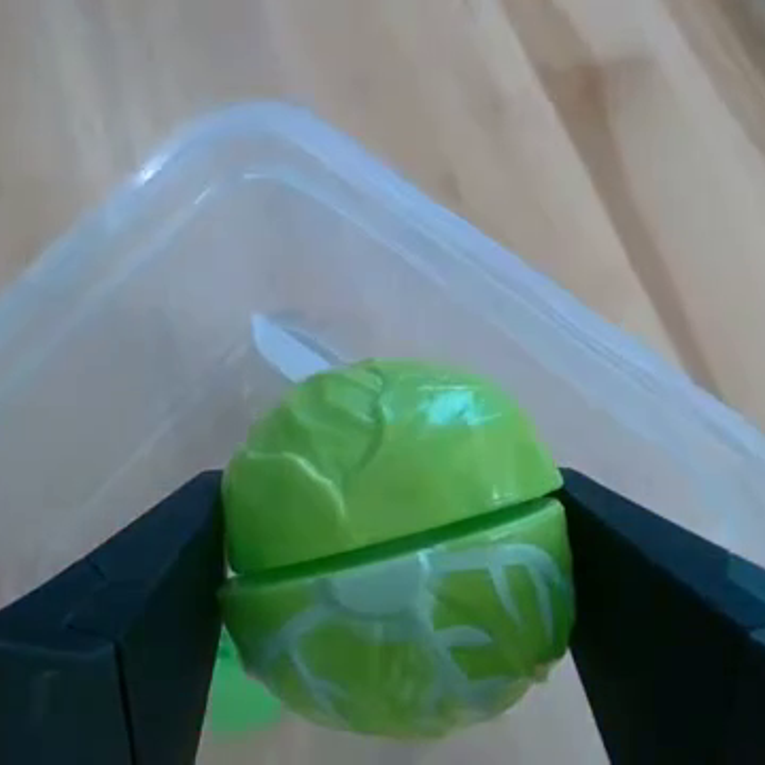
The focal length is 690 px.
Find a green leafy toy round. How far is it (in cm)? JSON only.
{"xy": [396, 596], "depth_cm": 7.8}
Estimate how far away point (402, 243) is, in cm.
23.6
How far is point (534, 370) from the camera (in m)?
0.220
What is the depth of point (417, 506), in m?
0.081
